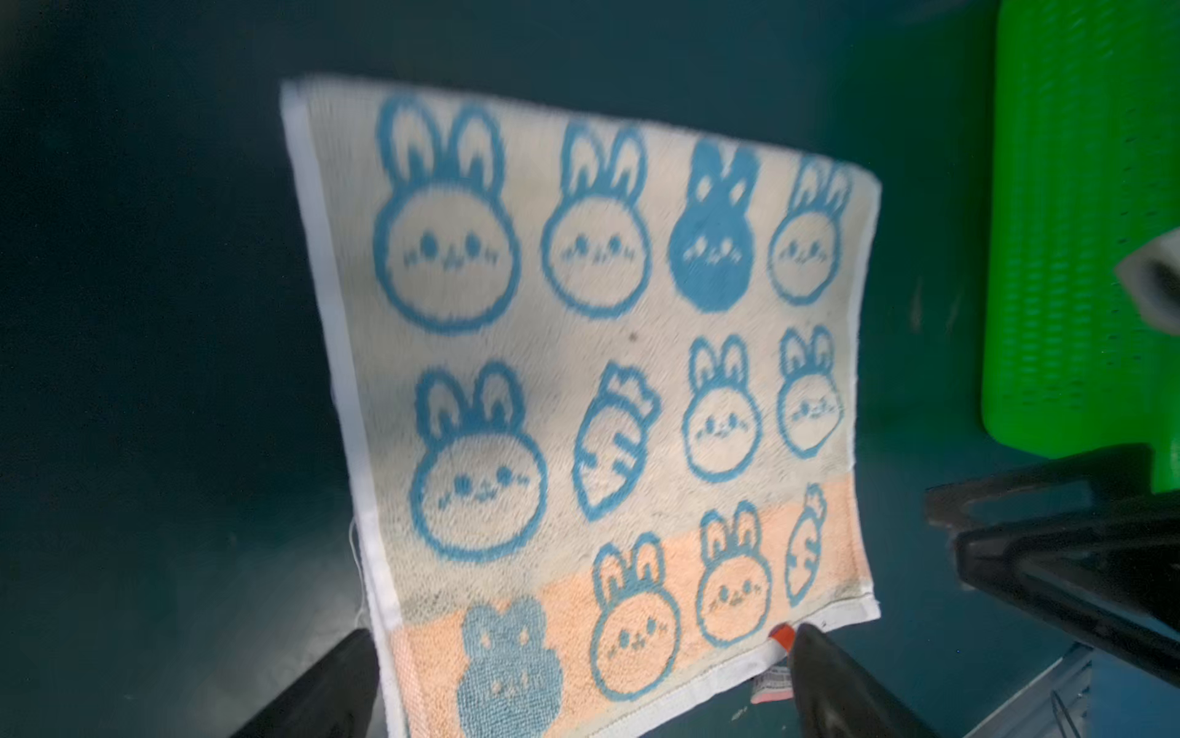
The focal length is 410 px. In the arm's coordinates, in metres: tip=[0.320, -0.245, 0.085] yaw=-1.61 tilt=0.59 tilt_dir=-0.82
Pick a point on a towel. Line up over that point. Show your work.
Towel: pixel (587, 285)
Where the gripper would land: (502, 514)
Error right in the image ≈ 0.035 m
Error up in the image ≈ 0.082 m
Image right, in the arm's axes = (cos(yaw), sin(yaw)) = (cos(-1.61), sin(-1.61)) = (-0.039, -0.999)
Image up, in the arm's axes = (-sin(yaw), cos(yaw)) = (0.999, -0.039)
Move = error right × image right + error up × image up = 0.035 × (-0.039, -0.999) + 0.082 × (0.999, -0.039) = (0.081, -0.038) m
New position = tip + move = (0.320, -0.245) + (0.081, -0.038) = (0.401, -0.283) m
Distance to move = √(0.081² + (-0.038)²) = 0.089 m
Lined up before the move (within 0.02 m)? 0.089 ≥ 0.02, so no
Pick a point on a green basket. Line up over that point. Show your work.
Green basket: pixel (1059, 324)
Where the gripper would land: (502, 514)
Error right in the image ≈ 0.338 m
Error up in the image ≈ 0.075 m
Image right, in the arm's axes = (cos(yaw), sin(yaw)) = (cos(-1.61), sin(-1.61)) = (-0.039, -0.999)
Image up, in the arm's axes = (-sin(yaw), cos(yaw)) = (0.999, -0.039)
Move = error right × image right + error up × image up = 0.338 × (-0.039, -0.999) + 0.075 × (0.999, -0.039) = (0.062, -0.341) m
New position = tip + move = (0.320, -0.245) + (0.062, -0.341) = (0.382, -0.586) m
Distance to move = √(0.062² + (-0.341)²) = 0.347 m
Lined up before the move (within 0.02 m)? 0.347 ≥ 0.02, so no
